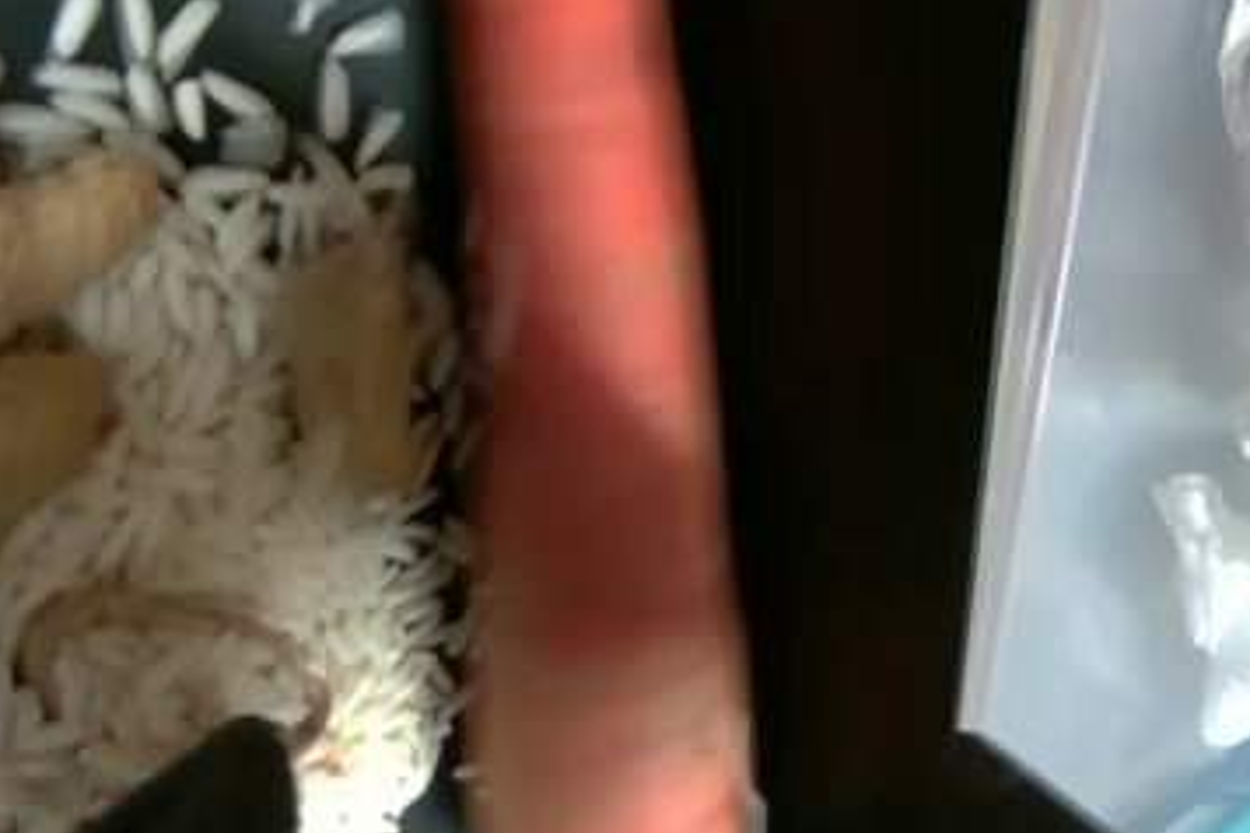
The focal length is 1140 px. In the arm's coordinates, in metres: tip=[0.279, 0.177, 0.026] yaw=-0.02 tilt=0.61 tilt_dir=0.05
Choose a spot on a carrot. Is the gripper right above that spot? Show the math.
Carrot: at (610, 715)
Spot straight below the gripper: (420, 585)
Error right in the image ≈ 0.011 m
Error up in the image ≈ -0.009 m
Image right, in the arm's axes = (cos(yaw), sin(yaw)) = (cos(-0.02), sin(-0.02)) = (1.000, -0.020)
Image up, in the arm's axes = (-sin(yaw), cos(yaw)) = (0.020, 1.000)
Move = error right · image right + error up · image up = 0.011 · (1.000, -0.020) + (-0.009) · (0.020, 1.000) = (0.011, -0.009) m
New position = tip + move = (0.279, 0.177) + (0.011, -0.009) = (0.290, 0.168) m
Length of the move = √(0.011² + (-0.009)²) = 0.014 m
Lined up (within 0.02 m)? 0.014 < 0.02, so yes
